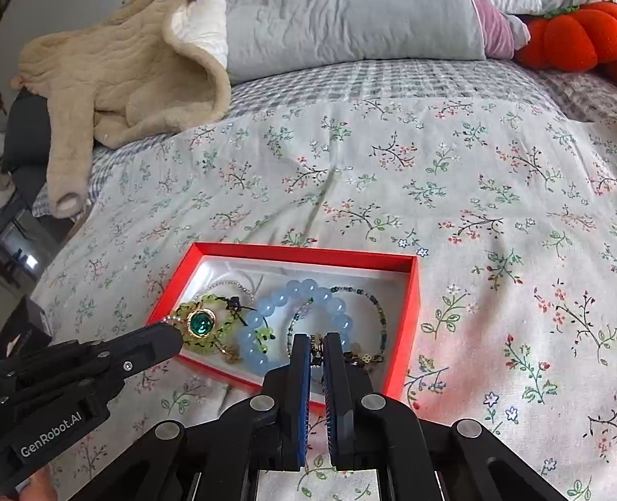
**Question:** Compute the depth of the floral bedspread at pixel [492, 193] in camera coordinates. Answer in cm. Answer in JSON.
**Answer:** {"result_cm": 27.3}

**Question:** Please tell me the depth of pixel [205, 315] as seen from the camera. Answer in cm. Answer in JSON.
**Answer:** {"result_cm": 20.0}

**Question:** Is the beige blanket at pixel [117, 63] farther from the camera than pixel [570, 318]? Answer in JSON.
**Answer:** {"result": true}

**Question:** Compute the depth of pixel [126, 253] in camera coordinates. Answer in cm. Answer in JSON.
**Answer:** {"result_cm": 36.5}

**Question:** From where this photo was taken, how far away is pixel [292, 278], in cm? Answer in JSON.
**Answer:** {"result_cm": 21.0}

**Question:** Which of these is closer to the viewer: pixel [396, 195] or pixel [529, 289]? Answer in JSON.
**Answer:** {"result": "pixel [529, 289]"}

